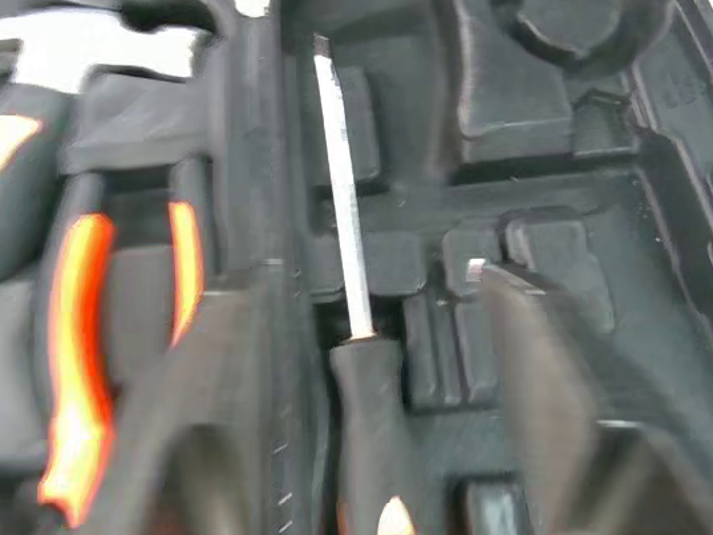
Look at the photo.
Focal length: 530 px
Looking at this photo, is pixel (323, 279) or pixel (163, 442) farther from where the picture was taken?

Pixel (323, 279)

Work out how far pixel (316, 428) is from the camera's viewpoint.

Approximately 13.5 cm

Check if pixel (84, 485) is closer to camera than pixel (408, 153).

Yep

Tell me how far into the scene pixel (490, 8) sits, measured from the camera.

Approximately 17.3 cm

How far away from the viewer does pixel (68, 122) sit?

Approximately 16.5 cm

